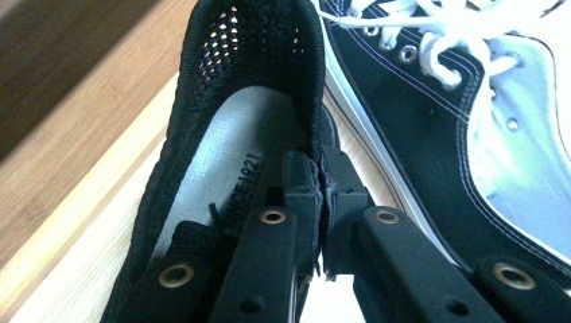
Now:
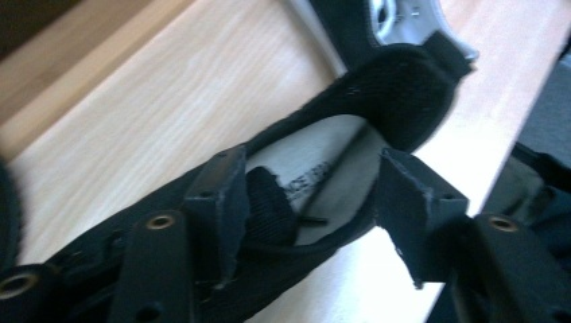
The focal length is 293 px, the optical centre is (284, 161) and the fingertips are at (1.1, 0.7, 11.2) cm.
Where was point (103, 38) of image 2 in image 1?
[96, 153]
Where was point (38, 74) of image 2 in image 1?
[21, 208]
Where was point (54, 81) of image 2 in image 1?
[39, 224]
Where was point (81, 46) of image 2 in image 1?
[70, 165]
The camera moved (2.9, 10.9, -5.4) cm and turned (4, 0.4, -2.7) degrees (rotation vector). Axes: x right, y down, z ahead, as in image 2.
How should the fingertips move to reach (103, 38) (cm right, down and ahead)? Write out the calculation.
Same point in image 1: (96, 153)
Lens distortion: small
Corrected for the turn = (96, 153) rotated by (-4, -0.4, 2.7) degrees = (93, 165)
Shift in y = 165 - 38 = 127 px
Pixels from centre = 165 - 161 = 4 px
Depth = (focal length * move down - pixels from centre * move ahead) / shift = (293 * 10.9 - 4 * (-5.4)) / 127 = (3193.7 - (-21.6)) / 127 = 3215.3 / 127 = 25.3 cm
Right of the camera ≈ -15.8 cm
Down from the camera ≈ -10.8 cm
From the fingertips = (right, down, depth) - fingertips = (-15.8, -10.8, 25.3) - (1.1, 0.7, 11.2) = (-16.9, -11.5, 14.1) cm
If I closed now, would that point be between the fingertips? no
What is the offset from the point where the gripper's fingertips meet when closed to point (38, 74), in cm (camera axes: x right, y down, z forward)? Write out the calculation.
Same point in image 1: (21, 208)
Lens distortion: small
Corrected for the turn = (21, 208) rotated by (-4, -0.4, 2.7) degrees = (12, 217)
Shift in y = 217 - 74 = 143 px
Pixels from centre = 217 - 161 = 56 px
Depth = (focal length * move down - pixels from centre * move ahead) / shift = (293 * 10.9 - 56 * (-5.4)) / 143 = (3193.7 - (-302.4)) / 143 = 3496.1 / 143 = 24.4 cm
Right of the camera ≈ -20.7 cm
Down from the camera ≈ -7.3 cm
From the fingertips = (right, down, depth) - fingertips = (-20.7, -7.3, 24.4) - (1.1, 0.7, 11.2) = (-21.8, -8.0, 13.2) cm
If I closed now, would that point be between the fingertips? no
